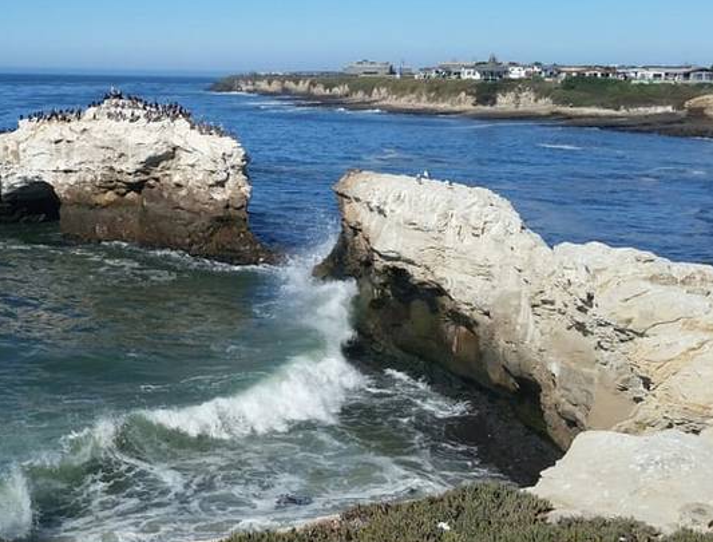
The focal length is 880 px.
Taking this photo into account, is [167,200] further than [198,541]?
Yes

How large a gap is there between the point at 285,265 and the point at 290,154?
3773 centimetres

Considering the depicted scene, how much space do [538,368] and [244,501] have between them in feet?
22.8

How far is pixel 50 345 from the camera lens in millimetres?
23237

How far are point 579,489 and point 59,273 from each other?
23246 millimetres

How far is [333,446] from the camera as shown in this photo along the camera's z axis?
18.5m

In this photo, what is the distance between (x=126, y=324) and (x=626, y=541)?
59.9 ft

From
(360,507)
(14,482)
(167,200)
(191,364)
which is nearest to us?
(360,507)

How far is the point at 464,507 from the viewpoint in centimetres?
1190

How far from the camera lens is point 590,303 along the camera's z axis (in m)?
17.3

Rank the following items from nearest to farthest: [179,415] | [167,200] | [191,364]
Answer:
[179,415]
[191,364]
[167,200]

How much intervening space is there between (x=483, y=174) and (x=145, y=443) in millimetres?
45857

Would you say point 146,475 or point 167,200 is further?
point 167,200

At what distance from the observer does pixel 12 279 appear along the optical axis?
3000 centimetres

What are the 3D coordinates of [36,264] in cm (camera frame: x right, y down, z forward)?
(-1199, -24, 3215)

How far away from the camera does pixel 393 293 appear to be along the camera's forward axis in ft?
80.6

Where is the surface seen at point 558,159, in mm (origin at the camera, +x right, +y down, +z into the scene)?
(16543, -9150, 72948)

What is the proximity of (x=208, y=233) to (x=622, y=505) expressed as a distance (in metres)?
24.8

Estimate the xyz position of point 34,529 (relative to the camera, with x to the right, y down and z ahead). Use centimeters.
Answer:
(-540, 433, 1451)

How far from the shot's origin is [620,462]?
1299cm

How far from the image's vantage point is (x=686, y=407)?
15444mm

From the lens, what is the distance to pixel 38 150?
36.0 m
